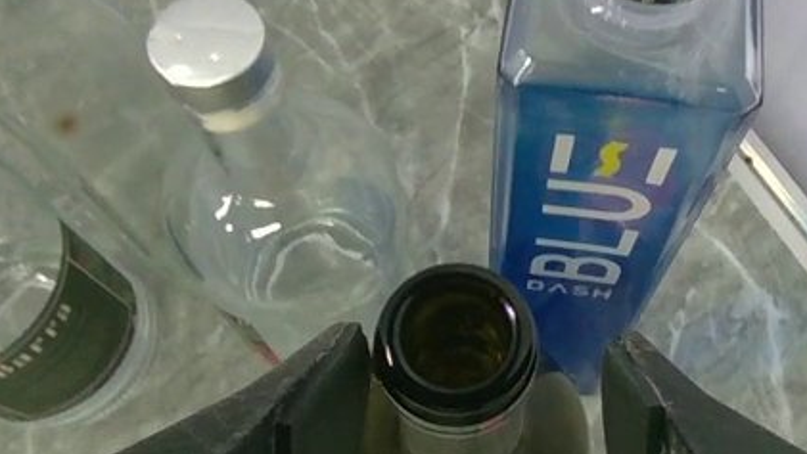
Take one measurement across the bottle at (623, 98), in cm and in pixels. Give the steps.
Actual span ≈ 5.8 cm
Opposite edges: (499, 92), (757, 106)
Apparent span = √((757 - 499)² + (106 - 92)²) = 258 px
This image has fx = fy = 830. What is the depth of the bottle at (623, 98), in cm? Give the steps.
Distance = focal length × actual span / apparent span = 830 × 5.8 / 258 = 18.7 cm
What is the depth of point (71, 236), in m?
0.34
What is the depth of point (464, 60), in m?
0.51
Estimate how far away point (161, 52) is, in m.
0.23
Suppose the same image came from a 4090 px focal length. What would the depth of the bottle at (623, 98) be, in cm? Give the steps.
Distance = focal length × actual span / apparent span = 4090 × 5.8 / 258 = 91.9 cm
